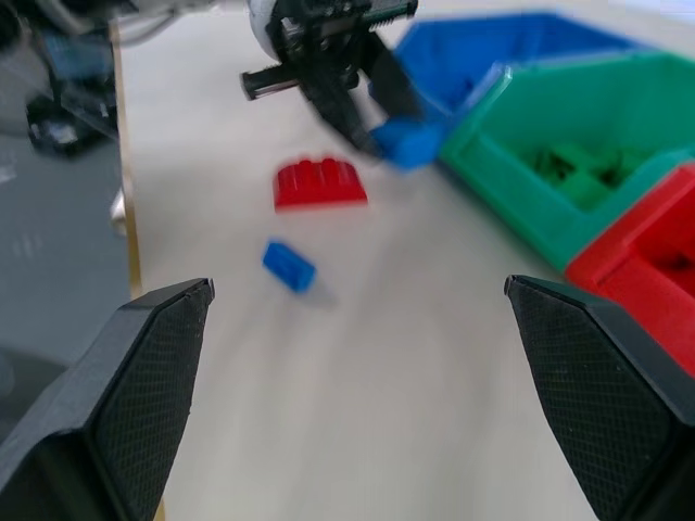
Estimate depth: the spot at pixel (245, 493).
Roughly 0.159 meters from the viewpoint.
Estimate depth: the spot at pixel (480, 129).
Roughly 0.276 meters from the viewpoint.
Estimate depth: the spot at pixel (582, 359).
Roughly 0.073 meters from the viewpoint.
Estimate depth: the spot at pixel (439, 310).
Roughly 0.224 meters from the viewpoint.
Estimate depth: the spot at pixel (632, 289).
Roughly 0.193 meters from the viewpoint.
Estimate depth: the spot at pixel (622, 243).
Roughly 0.198 meters from the viewpoint.
